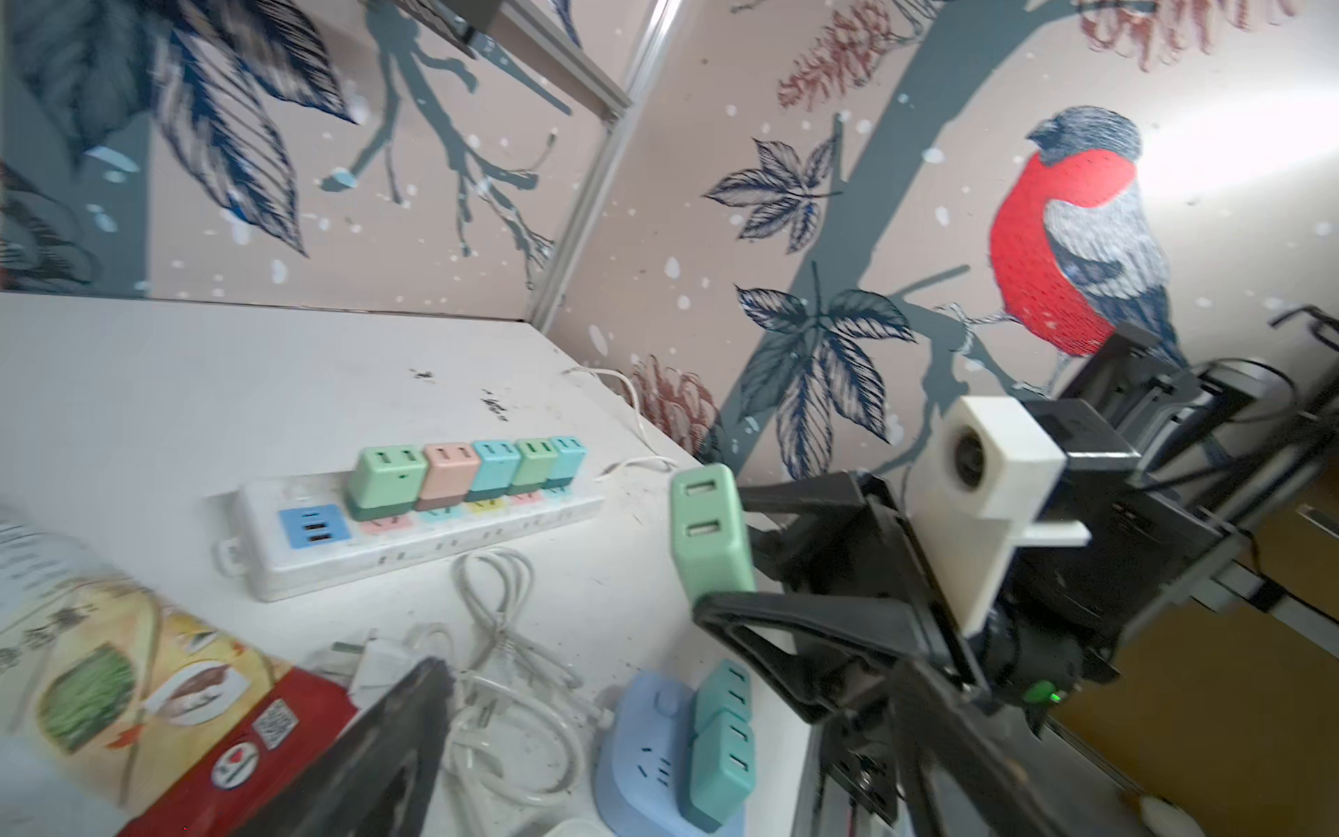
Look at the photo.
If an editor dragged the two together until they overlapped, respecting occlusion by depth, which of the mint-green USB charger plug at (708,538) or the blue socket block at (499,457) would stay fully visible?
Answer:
the mint-green USB charger plug
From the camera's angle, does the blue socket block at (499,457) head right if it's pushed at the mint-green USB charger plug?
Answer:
yes
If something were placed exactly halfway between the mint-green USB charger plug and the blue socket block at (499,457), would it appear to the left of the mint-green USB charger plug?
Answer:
yes
